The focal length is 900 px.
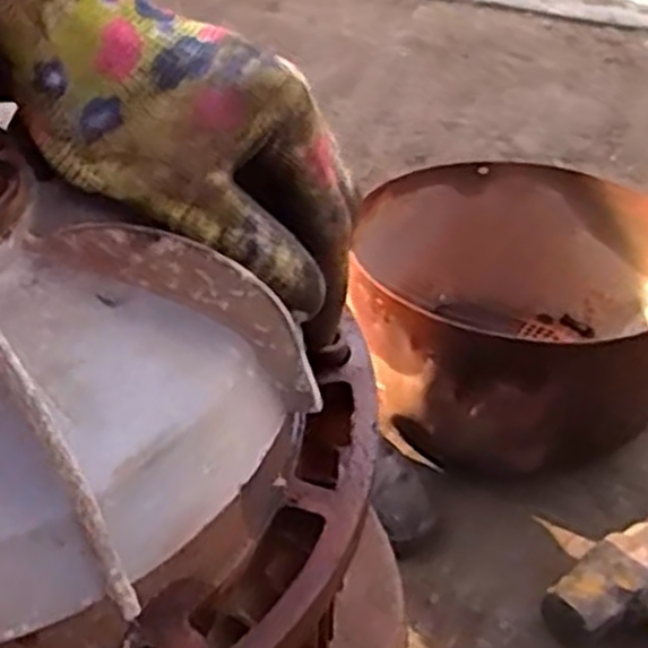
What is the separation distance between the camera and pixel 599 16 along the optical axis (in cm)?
176.3

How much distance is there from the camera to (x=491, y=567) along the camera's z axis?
29.87 inches

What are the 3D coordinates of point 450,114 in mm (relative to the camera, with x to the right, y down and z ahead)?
(200, -332, 1466)

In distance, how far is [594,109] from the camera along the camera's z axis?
1.486m

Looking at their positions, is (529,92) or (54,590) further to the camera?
(529,92)

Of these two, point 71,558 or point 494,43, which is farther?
point 494,43

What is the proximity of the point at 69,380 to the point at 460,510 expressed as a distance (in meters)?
0.603

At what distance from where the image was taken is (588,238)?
99.3cm

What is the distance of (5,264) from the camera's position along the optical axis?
28.6 centimetres

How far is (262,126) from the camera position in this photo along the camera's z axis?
0.298 m

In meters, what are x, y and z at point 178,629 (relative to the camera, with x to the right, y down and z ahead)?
(-0.049, 0.103, 0.297)

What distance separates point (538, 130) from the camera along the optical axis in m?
1.401

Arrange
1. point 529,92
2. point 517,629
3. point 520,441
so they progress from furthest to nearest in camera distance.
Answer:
point 529,92, point 520,441, point 517,629

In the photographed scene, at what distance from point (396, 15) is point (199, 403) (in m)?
1.612

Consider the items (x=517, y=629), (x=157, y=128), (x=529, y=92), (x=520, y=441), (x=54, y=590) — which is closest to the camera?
(x=54, y=590)

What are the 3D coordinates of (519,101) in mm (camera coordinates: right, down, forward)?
(318, -363, 1515)

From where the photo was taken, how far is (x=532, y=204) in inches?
40.03

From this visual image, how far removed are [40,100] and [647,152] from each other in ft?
4.029

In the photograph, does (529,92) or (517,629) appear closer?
(517,629)

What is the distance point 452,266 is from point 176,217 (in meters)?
0.797

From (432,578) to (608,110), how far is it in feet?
3.214

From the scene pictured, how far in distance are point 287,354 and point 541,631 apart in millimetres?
502

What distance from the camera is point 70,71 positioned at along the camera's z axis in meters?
0.285
